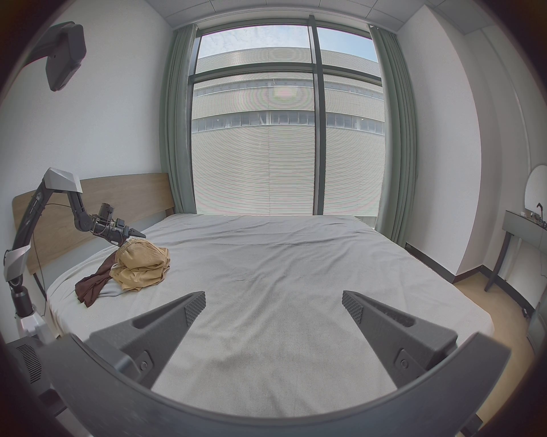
<question>Is the surface at 289,136 more than 3.6 feet from where the picture was taken?
a. No b. Yes</question>
<answer>b.</answer>
<question>Is the surface at 153,163 more than 2 feet from where the picture was taken?
a. No b. Yes</question>
<answer>b.</answer>
<question>Is the surface at 290,210 more than 9 feet from where the picture was taken?
a. Yes b. No</question>
<answer>b.</answer>
<question>Is the surface at 380,142 more than 1.9 feet from where the picture was taken?
a. Yes b. No</question>
<answer>a.</answer>
<question>Is the surface at 335,285 more than 1 foot from where the picture was taken?
a. Yes b. No</question>
<answer>a.</answer>
<question>Is the surface at 164,204 more than 3 feet from where the picture was taken?
a. No b. Yes</question>
<answer>b.</answer>
<question>What's the depth to the surface at 225,324?
a. 2.0 feet b. 1.1 feet</question>
<answer>b.</answer>
